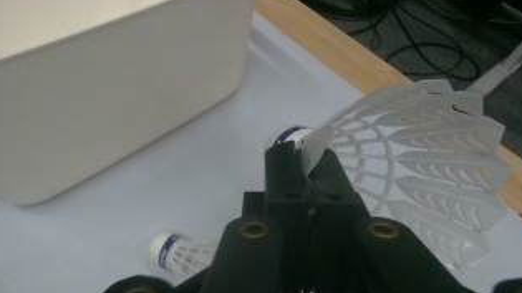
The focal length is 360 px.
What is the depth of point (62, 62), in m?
0.198
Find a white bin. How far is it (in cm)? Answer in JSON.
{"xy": [77, 50], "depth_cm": 19.9}
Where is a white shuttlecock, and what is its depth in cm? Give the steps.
Location: (183, 255)
Edge pixels: (175, 276), (185, 239)
Apparent size = √((185 - 175)² + (276 - 239)²) = 38 px
Physical size ≈ 2.6 cm
Distance = focal length · physical size / apparent size = 360 · 2.6 / 38 = 24.6 cm
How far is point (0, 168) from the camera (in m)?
0.227
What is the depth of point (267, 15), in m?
0.503
